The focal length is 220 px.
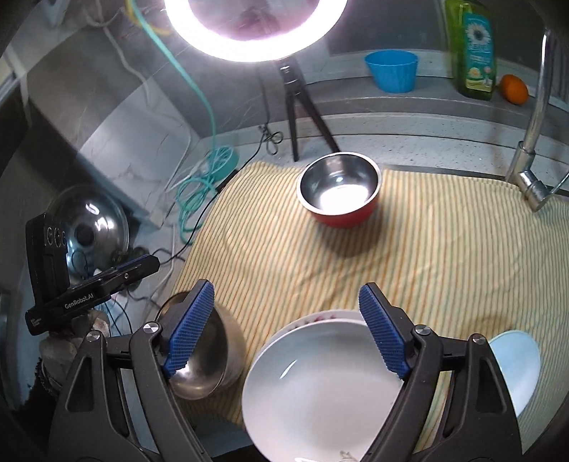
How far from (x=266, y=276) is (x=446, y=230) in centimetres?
24.7

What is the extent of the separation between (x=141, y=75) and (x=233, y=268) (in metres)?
0.564

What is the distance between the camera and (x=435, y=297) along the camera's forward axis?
194mm

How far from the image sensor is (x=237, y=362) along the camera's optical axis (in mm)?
202

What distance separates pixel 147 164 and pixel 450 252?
65.6cm

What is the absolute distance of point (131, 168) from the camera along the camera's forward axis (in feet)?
1.457

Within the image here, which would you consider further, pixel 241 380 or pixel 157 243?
pixel 157 243

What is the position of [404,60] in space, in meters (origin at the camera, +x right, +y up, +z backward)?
(0.239, 0.337, -0.290)

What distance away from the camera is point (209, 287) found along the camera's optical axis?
10.9 cm

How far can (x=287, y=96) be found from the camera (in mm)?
317

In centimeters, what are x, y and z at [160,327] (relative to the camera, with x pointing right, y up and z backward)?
(-4.8, -3.8, -7.0)

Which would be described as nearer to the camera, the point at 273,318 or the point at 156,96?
the point at 273,318

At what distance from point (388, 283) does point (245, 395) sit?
7.73 inches

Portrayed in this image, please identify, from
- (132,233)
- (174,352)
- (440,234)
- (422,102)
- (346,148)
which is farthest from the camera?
(132,233)

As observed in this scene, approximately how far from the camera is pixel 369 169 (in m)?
0.264

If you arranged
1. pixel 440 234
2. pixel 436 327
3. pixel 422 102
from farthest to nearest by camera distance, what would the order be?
pixel 422 102, pixel 440 234, pixel 436 327

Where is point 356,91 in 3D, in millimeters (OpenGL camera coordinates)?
(147, 284, -367)

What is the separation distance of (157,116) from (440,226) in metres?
0.674

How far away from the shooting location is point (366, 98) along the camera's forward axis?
13.63 inches

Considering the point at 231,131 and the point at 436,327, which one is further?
the point at 231,131

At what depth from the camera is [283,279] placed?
0.284 m

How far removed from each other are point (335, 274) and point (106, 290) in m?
0.242

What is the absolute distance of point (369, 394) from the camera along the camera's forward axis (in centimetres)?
16.0
